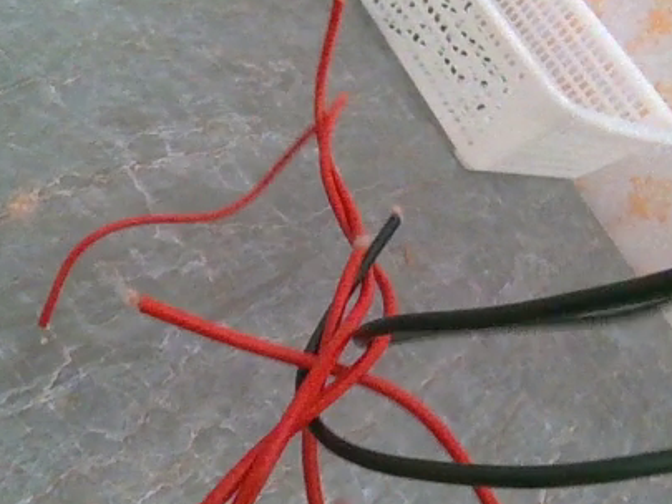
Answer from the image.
What's the 3D distance the point at <264, 194> to the point at <374, 193>? 9.7 centimetres or so.
What's the depth of the point at <204, 317> in this frame? I'd say 30.2 centimetres.
How far away from the viewer does the point at <417, 382> sit? Roughly 36.0 centimetres from the viewpoint.
Find the distance between the point at <374, 193> and the camera. 45.0 centimetres from the camera.
Depth of the point at <264, 194> from the viewer? Approximately 38.1 centimetres.
Between the point at <141, 209> and the point at <92, 362>, which is further from where the shot was taken? Looks like the point at <141, 209>.
